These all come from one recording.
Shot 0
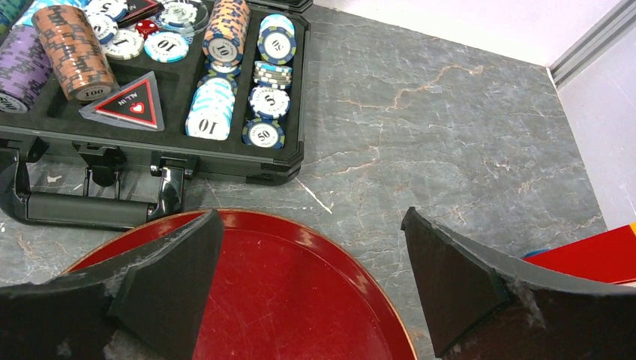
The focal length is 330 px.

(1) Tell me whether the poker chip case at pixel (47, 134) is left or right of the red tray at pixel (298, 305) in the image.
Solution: left
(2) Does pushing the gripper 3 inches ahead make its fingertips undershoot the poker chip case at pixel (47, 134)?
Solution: yes
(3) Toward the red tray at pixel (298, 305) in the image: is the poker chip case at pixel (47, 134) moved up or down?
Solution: down
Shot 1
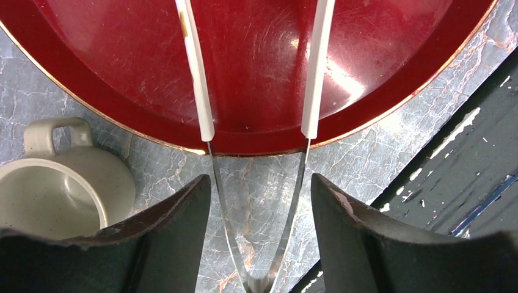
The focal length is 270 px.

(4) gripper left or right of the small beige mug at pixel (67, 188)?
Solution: right
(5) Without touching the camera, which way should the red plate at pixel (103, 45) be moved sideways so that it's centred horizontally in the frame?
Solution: right
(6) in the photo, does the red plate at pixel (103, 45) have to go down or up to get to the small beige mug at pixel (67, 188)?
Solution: down
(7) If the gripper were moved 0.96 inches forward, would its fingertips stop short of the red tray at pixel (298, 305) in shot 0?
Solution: no
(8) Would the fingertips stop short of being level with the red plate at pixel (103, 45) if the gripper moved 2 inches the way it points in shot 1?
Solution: yes
